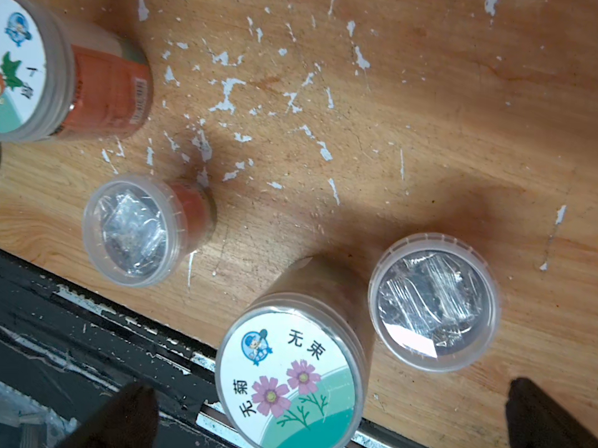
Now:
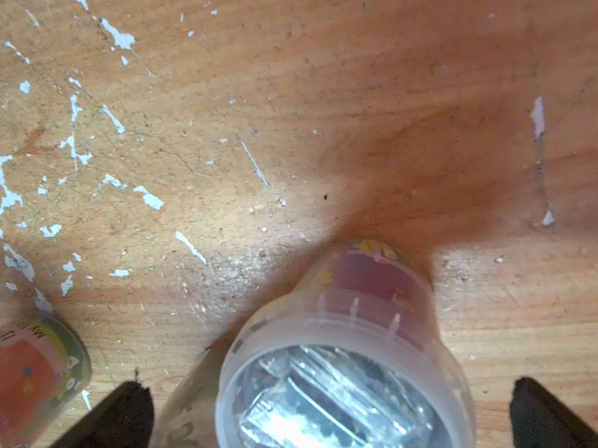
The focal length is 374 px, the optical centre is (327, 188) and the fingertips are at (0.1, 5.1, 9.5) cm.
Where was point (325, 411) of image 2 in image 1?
[427, 294]
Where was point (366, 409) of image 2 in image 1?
[449, 299]
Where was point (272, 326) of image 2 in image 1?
[425, 240]
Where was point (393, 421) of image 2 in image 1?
[461, 309]
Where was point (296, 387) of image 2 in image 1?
[419, 277]
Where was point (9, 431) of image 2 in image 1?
[189, 243]
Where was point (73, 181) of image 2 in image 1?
[279, 117]
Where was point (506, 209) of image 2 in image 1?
[524, 252]
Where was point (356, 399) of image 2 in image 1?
[447, 292]
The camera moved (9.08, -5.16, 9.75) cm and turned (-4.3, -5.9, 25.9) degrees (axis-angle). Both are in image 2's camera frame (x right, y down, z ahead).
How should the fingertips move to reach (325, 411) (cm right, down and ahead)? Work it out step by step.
Match in image 1: (427, 294)
Lens distortion: small
Corrected for the turn = (427, 294) rotated by (4.3, 5.9, -25.9) degrees = (498, 205)
Parallax in y = 205 - 411 = -206 px
Pixels from centre = 205 - 188 = 17 px
Depth = (focal length * move down - pixels from centre * move ahead) / parallax = (374 * (-5.16) - 17 * 9.75) / (-206) = (-1929.84 - 165.75) / (-206) = -2095.59 / (-206) = 10.2 cm
Right of the camera ~ -0.1 cm
Down from the camera ~ 5.7 cm
Offset = (right, down, depth) - fingertips = (-0.1, 5.7, 10.2) - (0.1, 5.1, 9.5) = (-0.2, 0.6, 0.7) cm
If I closed now, would that point be between the fingertips? yes
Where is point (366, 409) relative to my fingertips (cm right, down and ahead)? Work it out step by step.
Match in image 1: (449, 299)
Lens distortion: small
Corrected for the turn = (449, 299) rotated by (4.3, 5.9, -25.9) degrees = (522, 200)
Parallax in y = 200 - 409 = -209 px
Pixels from centre = 200 - 188 = 12 px
Depth = (focal length * move down - pixels from centre * move ahead) / parallax = (374 * (-5.16) - 12 * 9.75) / (-209) = (-1929.84 - 117) / (-209) = -2046.84 / (-209) = 9.8 cm
Right of the camera ~ 1.0 cm
Down from the camera ~ 5.4 cm
Offset = (right, down, depth) - fingertips = (1.0, 5.4, 9.8) - (0.1, 5.1, 9.5) = (0.9, 0.3, 0.3) cm
If I closed now, would that point be between the fingertips? yes
